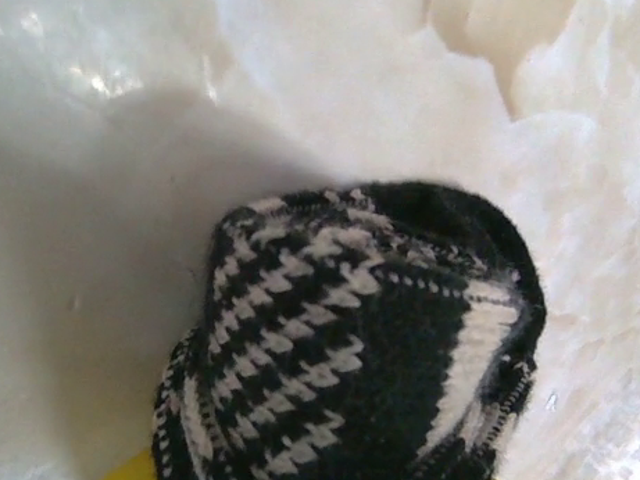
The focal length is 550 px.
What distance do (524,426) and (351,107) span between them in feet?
0.53

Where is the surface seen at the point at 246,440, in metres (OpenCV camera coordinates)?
(-0.008, 0.023, 0.061)

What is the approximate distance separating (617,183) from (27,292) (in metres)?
0.15

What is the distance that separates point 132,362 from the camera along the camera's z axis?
81 millimetres

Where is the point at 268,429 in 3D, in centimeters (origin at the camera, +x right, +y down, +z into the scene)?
(-0.6, 2.1, 5.9)

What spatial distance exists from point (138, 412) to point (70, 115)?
0.05 meters

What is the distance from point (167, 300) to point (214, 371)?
1.9 cm

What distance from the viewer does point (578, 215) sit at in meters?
0.15

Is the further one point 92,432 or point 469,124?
point 469,124

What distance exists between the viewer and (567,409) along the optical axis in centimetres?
22.2

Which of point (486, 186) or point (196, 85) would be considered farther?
point (486, 186)

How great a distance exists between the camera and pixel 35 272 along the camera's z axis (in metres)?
0.07

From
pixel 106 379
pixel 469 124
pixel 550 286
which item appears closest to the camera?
pixel 106 379

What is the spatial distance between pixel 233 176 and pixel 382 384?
37 mm

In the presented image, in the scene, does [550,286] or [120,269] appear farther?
[550,286]

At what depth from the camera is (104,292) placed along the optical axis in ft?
0.24

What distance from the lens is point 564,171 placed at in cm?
13.2

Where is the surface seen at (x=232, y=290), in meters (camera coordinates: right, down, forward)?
(-0.010, 0.006, 0.065)

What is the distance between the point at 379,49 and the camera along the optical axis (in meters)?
0.08

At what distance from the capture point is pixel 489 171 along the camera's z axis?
0.374 feet

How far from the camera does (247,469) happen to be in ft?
0.20

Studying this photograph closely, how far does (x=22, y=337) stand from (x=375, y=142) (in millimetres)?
60

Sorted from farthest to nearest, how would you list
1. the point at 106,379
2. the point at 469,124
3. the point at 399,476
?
the point at 469,124 > the point at 106,379 > the point at 399,476
